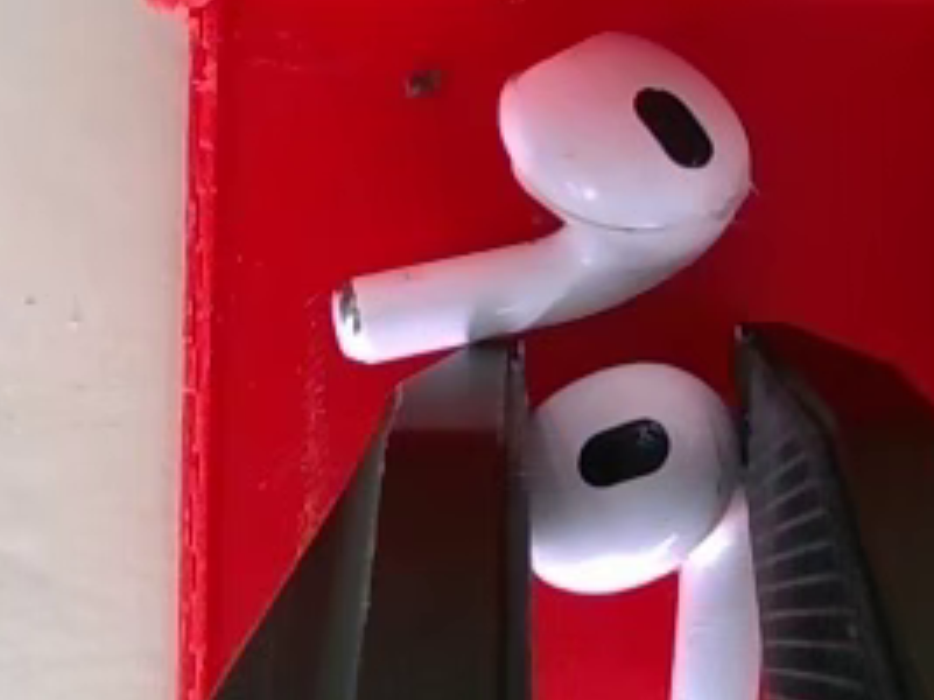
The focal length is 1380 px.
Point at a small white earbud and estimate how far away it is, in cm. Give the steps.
Pixel: (624, 141)
Endpoints: (462, 344), (687, 67)
Apparent span = √((687 - 462)² + (344 - 67)²) = 357 px
True span ≈ 2.5 cm
Distance from the camera = focal length · true span / apparent span = 1380 · 2.5 / 357 = 9.7 cm
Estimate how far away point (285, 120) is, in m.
0.108
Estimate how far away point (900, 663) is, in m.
0.064
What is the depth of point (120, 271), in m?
0.110
